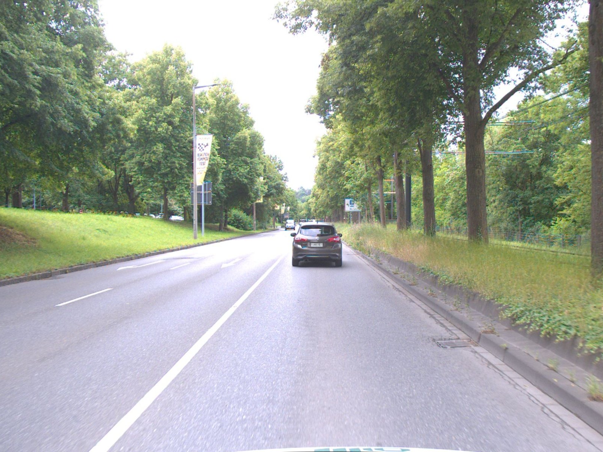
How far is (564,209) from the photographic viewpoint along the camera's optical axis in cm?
5162

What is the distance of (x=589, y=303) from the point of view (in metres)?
7.37

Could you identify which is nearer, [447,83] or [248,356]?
[248,356]

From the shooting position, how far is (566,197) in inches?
1766

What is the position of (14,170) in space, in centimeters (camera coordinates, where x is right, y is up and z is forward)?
(-1148, 211, 2496)

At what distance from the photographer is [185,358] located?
693 centimetres

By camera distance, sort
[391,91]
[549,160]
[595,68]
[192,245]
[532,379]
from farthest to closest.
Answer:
1. [549,160]
2. [192,245]
3. [391,91]
4. [595,68]
5. [532,379]

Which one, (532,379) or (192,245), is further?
(192,245)

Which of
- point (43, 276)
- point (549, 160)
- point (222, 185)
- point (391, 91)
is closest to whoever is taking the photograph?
point (43, 276)

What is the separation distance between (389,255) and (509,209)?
3542 cm

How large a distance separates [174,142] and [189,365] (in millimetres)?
53511

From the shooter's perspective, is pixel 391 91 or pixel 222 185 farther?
pixel 222 185

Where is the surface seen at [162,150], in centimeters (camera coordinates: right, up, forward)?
(-1273, 663, 5632)

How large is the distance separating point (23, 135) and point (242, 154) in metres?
45.4

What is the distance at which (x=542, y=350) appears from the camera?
6557 millimetres

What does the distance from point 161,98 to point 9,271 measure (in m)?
45.1

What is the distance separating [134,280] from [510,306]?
11.2 metres

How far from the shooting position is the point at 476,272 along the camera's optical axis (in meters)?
10.7

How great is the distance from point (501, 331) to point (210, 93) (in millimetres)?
67002

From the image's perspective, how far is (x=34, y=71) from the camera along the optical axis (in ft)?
60.2

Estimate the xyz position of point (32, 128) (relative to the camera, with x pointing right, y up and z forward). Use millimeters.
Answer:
(-10870, 3768, 25121)

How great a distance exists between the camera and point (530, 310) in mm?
7453

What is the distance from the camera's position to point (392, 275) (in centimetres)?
1703
